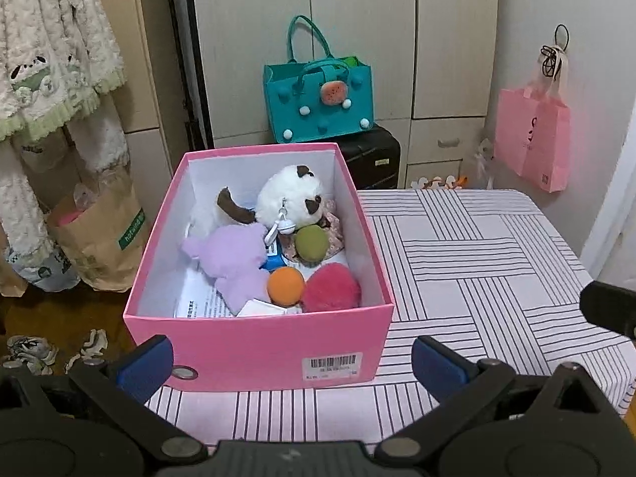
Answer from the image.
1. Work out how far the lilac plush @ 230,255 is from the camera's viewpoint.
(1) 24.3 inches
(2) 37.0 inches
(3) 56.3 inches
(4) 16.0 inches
(4)
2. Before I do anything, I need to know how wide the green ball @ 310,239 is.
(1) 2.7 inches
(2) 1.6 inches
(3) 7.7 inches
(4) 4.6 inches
(2)
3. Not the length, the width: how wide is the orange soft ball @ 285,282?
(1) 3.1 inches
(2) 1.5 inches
(2)
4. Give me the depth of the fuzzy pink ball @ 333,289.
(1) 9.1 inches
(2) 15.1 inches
(2)
